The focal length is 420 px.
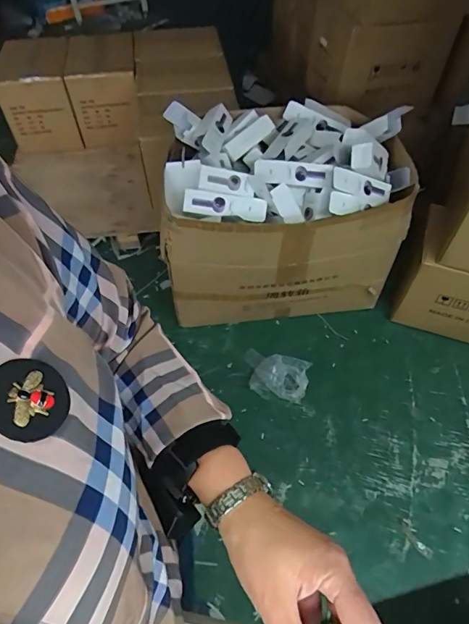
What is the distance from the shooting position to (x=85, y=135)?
2136 millimetres

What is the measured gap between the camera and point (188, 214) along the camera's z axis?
1238 mm

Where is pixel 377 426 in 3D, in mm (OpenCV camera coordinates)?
(494, 397, 1469)

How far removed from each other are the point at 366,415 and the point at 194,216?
2.950ft

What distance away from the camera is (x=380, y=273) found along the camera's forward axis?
5.095 ft

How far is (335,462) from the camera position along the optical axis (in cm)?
141.6

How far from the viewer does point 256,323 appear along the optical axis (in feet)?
5.612

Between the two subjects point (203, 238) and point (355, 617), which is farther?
point (203, 238)

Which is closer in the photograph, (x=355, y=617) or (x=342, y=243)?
(x=355, y=617)

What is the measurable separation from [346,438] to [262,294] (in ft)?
1.889

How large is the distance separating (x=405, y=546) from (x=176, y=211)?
1205 mm

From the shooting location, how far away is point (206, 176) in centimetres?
125.1

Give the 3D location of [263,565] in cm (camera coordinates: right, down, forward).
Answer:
(2.0, 17.3, 29.1)

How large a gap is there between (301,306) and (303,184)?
0.505 m

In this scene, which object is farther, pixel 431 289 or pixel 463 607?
pixel 431 289

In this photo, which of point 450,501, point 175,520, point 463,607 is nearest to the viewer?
point 175,520

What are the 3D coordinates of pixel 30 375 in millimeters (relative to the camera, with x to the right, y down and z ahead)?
(-86, 27, 180)

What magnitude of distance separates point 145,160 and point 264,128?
60.4 cm

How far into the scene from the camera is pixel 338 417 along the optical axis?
149.3 centimetres

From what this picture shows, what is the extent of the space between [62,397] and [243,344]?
148.0 centimetres

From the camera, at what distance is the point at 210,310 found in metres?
1.630

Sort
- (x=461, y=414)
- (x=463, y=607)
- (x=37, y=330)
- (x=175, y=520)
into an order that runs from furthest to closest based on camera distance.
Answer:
(x=461, y=414), (x=463, y=607), (x=175, y=520), (x=37, y=330)

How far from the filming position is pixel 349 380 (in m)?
1.574
